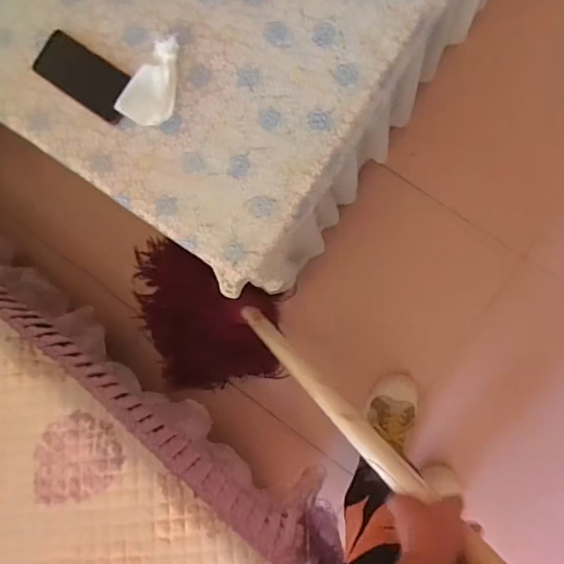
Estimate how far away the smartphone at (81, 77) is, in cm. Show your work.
Edges: (35, 58), (122, 116)
Real size across the view ≈ 15.8 cm
Apparent size = √((122 − 35)² + (116 − 58)²) = 105 px
Focal length ≈ 510 px
Depth = focal length × real size ÷ apparent size = 510 × 15.8 ÷ 105 = 76.7 cm
